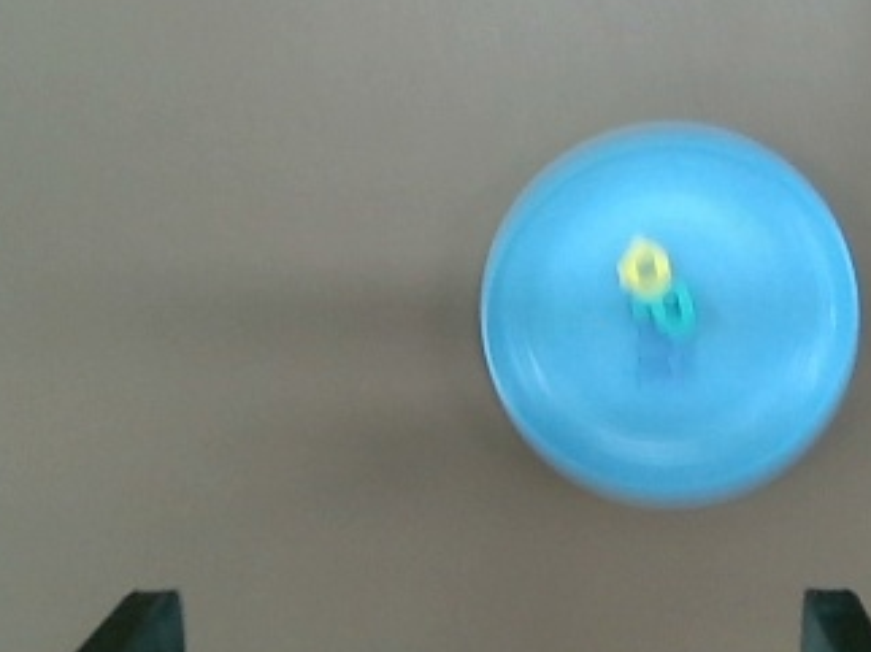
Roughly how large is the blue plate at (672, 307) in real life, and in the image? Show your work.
Physical span ≈ 20.1 cm
Edge pixels: (670, 125), (670, 504)
Span in pixels = 504 − 125 = 379 px
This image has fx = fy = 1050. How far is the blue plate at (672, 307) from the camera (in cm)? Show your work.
Depth = focal length × physical span ÷ span in pixels = 1050 × 20.1 ÷ 379 = 55.7 cm
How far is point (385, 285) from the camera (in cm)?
56.7
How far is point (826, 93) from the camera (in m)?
0.555
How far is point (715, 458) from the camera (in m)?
0.563
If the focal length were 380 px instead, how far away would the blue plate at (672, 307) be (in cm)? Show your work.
Depth = focal length × physical span ÷ span in pixels = 380 × 20.1 ÷ 379 = 20.2 cm
